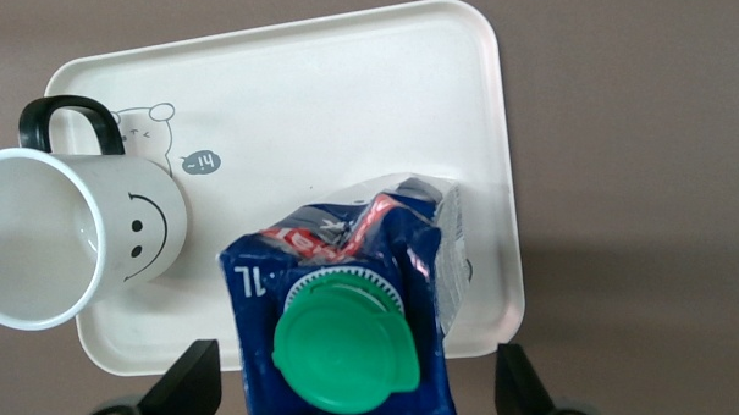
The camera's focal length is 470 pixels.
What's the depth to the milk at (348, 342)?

0.108 m.

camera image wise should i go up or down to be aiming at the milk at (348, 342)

Up.

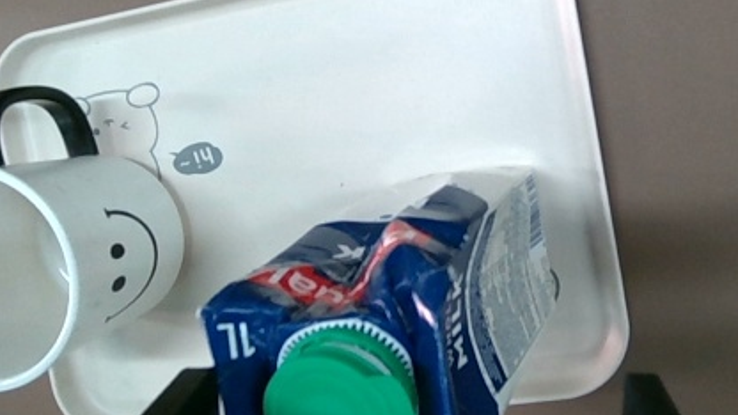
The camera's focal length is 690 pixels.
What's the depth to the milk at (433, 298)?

0.148 m.

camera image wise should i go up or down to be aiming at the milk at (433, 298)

Up.

